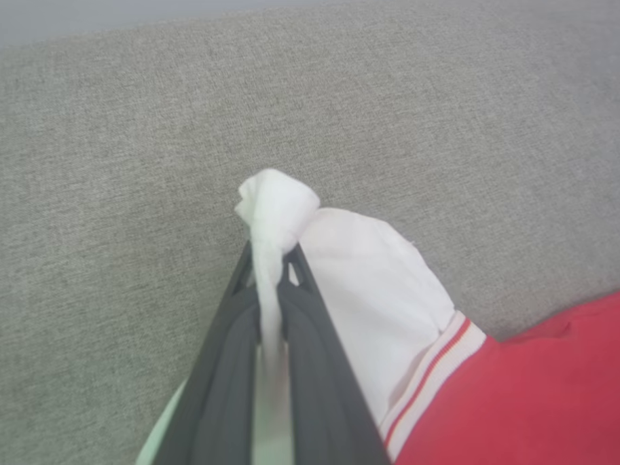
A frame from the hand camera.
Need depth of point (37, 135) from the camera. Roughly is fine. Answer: Somewhere near 0.15 m.
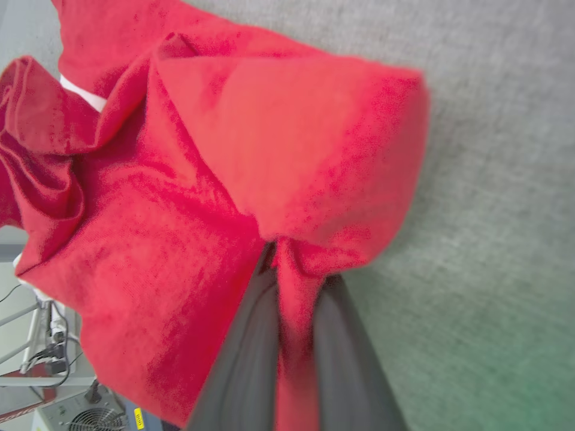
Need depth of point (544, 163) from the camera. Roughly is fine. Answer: Somewhere near 0.07 m.
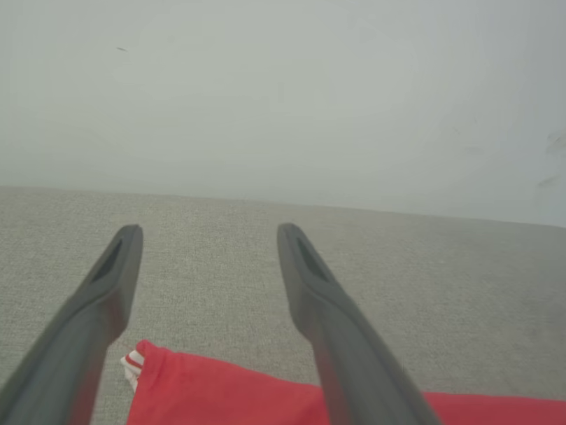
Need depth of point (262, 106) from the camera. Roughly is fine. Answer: Somewhere near 0.58 m.
